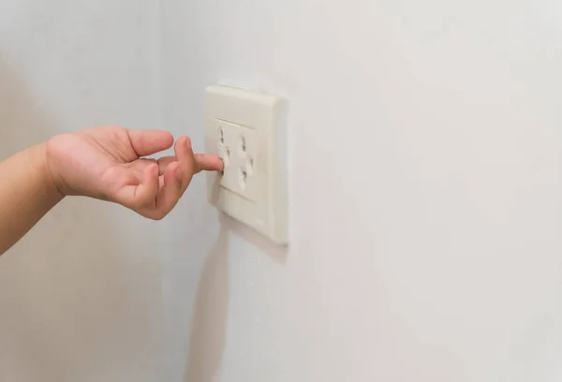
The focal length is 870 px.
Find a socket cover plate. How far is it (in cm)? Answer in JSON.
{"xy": [248, 158], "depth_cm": 71.4}
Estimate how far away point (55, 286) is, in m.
0.94
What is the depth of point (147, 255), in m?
0.99
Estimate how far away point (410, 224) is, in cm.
56.8
